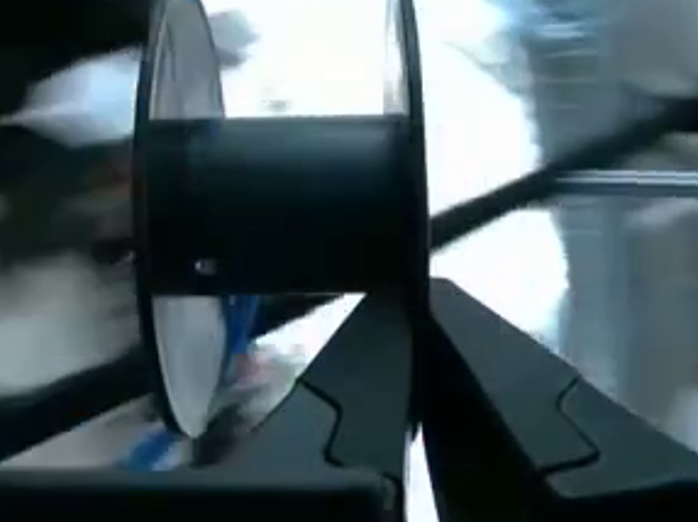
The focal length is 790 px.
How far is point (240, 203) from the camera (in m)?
0.109
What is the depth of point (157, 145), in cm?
11.1
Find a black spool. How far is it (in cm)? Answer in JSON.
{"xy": [279, 196], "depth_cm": 10.9}
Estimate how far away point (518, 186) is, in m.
0.857
